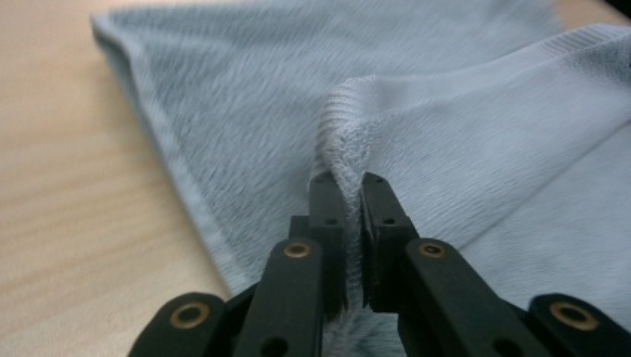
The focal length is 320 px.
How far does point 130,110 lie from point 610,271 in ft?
0.730

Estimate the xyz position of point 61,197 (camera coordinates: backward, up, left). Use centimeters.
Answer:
(-11.1, -0.6, 8.8)

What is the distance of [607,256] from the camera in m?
0.151

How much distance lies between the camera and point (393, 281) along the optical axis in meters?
0.076

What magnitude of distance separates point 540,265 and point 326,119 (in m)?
0.105

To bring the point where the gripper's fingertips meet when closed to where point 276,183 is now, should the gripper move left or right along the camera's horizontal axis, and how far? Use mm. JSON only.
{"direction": "left", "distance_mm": 23}

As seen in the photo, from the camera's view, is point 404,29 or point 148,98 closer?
point 148,98

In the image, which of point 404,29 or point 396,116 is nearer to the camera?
point 396,116

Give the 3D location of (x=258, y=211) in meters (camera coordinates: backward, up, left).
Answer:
(-0.101, -0.010, 0.018)

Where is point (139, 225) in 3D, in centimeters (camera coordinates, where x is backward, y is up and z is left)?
(-11.3, -1.6, 6.2)

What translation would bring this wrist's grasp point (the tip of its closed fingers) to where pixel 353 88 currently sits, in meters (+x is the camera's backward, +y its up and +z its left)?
(-0.025, 0.046, -0.007)

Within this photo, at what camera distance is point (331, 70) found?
164mm

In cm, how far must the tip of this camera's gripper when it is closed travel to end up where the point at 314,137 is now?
3.2

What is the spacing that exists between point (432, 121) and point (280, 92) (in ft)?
0.254

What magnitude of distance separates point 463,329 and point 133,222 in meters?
0.109

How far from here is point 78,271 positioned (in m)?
0.101

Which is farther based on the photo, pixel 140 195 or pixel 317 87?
pixel 317 87

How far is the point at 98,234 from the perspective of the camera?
0.355 feet

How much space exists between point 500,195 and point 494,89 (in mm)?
81

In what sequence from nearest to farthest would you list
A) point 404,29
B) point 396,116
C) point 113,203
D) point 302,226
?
1. point 302,226
2. point 113,203
3. point 396,116
4. point 404,29

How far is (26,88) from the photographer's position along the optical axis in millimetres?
129

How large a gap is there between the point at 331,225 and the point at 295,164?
47 mm

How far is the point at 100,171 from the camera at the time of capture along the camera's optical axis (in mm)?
120

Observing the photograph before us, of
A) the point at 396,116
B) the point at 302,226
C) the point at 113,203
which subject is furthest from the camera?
the point at 396,116

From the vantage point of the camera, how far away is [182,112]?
114mm

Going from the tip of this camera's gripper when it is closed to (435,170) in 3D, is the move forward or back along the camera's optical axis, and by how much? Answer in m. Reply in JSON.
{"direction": "forward", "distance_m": 0.029}

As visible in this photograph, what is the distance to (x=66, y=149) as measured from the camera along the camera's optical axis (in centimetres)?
12.1
